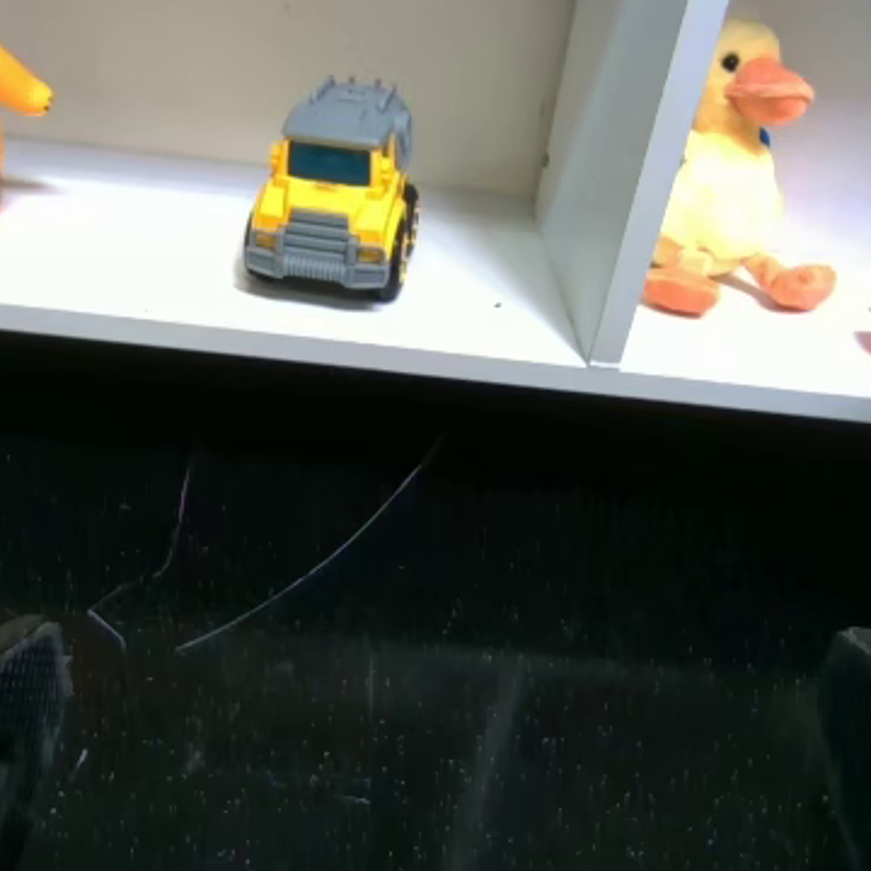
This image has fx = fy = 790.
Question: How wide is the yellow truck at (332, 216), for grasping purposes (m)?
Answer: roughly 0.061 m

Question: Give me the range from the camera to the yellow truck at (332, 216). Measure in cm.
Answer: It's about 28.9 cm away.

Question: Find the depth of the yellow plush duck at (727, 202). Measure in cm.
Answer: Maybe 34.4 cm.

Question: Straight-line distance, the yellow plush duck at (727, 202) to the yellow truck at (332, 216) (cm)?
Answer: Around 17.9 cm, point to point.

